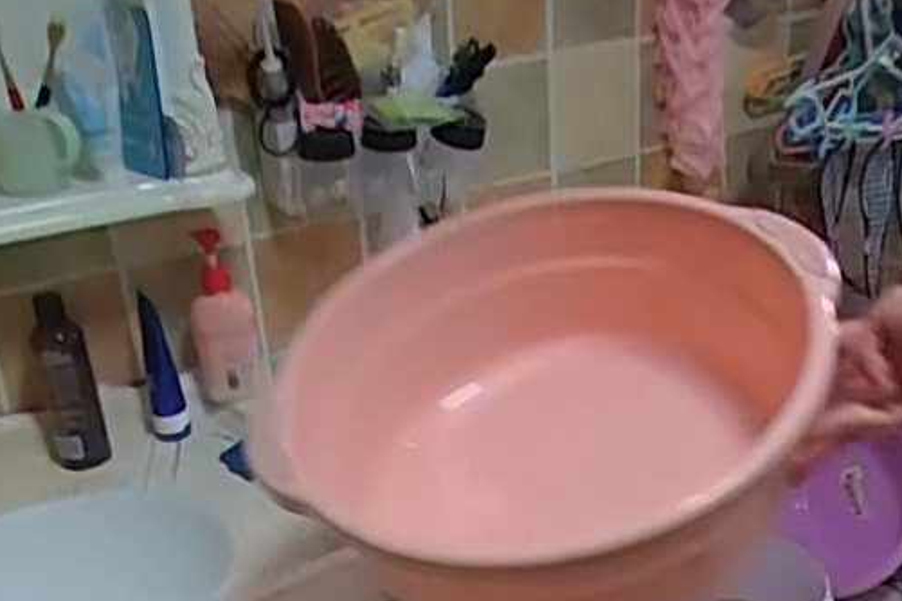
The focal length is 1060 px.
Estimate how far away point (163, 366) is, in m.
1.131
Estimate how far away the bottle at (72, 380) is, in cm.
109.1
